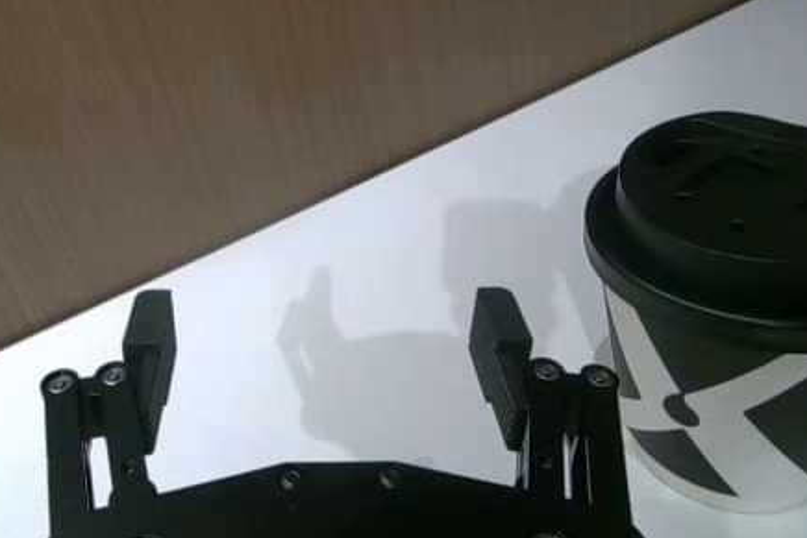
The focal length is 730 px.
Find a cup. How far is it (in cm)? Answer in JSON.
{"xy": [744, 309], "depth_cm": 17.7}
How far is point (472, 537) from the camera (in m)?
0.113
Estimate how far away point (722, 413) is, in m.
0.199
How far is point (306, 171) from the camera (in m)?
0.427
